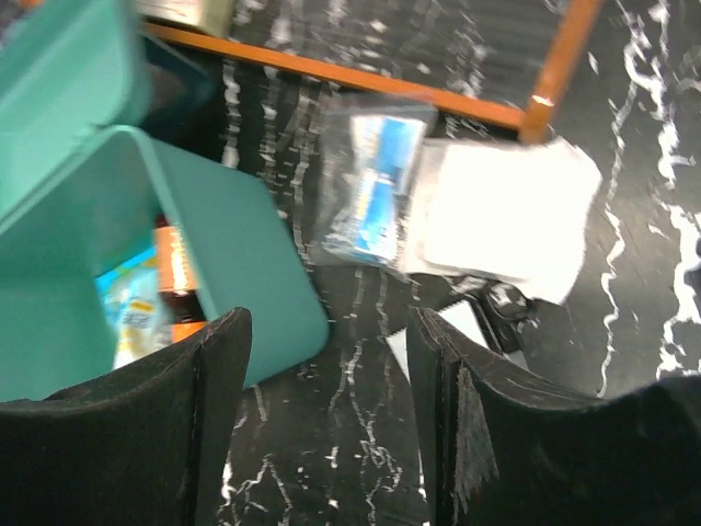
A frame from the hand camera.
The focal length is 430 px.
How do the spot at (x=647, y=504) and the spot at (x=520, y=37) compare, which is closer to the camera? the spot at (x=647, y=504)
The spot at (x=264, y=446) vs the spot at (x=600, y=225), which is nearer the lens? the spot at (x=600, y=225)
Find the distance between the spot at (x=531, y=395) and the spot at (x=520, y=37). [centimeters] 26.6 centimeters
Which one is farther, camera-wise: the spot at (x=448, y=418) or the spot at (x=598, y=209)? the spot at (x=598, y=209)
I need the actual distance from the spot at (x=264, y=446) to the spot at (x=647, y=504), not the on-screen one. [centimeters] 33.5 centimeters
Is the spot at (x=531, y=395) at less than 20 centimeters from the camera? yes
